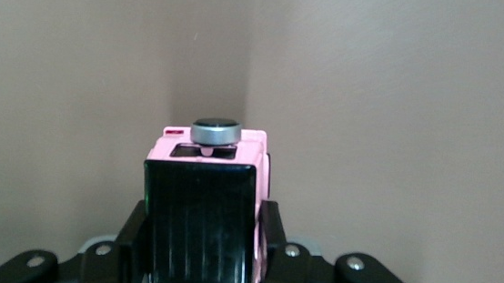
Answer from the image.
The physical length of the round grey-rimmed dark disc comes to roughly 2.2 cm.
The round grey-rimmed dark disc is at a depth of 15.1 cm.
